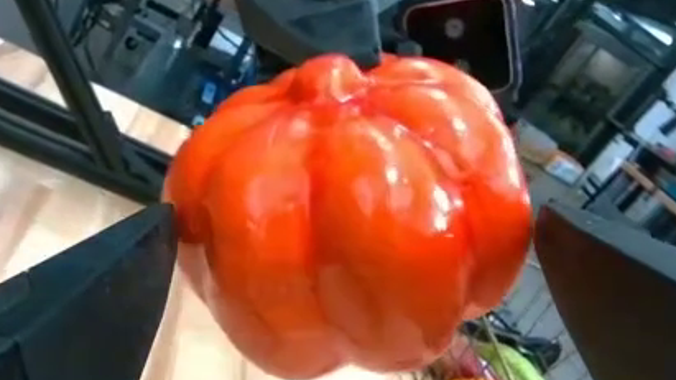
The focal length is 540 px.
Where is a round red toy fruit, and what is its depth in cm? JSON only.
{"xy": [346, 185], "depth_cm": 9.1}
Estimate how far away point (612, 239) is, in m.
0.09
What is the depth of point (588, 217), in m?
0.10
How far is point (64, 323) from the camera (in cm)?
6.7
